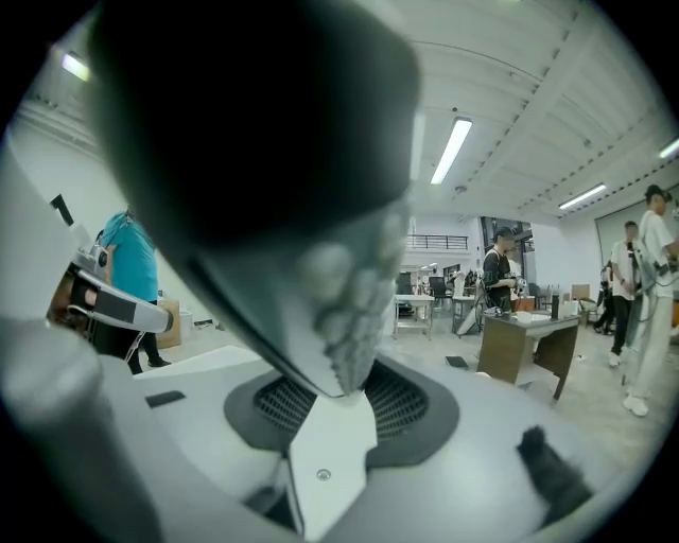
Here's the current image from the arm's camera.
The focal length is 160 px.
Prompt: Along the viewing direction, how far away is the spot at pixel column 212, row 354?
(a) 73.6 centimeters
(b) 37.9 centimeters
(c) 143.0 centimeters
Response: (a) 73.6 centimeters

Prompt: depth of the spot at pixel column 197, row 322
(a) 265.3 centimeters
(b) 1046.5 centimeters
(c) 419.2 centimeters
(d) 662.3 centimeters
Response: (a) 265.3 centimeters

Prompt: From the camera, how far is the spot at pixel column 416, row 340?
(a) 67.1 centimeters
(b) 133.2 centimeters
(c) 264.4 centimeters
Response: (c) 264.4 centimeters

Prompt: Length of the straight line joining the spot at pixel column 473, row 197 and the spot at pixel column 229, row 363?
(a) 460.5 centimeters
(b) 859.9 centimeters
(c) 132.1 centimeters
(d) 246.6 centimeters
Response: (a) 460.5 centimeters

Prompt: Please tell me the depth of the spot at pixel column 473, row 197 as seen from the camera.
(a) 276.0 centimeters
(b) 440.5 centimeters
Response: (a) 276.0 centimeters

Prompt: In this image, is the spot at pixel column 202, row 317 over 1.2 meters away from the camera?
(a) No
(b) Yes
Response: (b) Yes

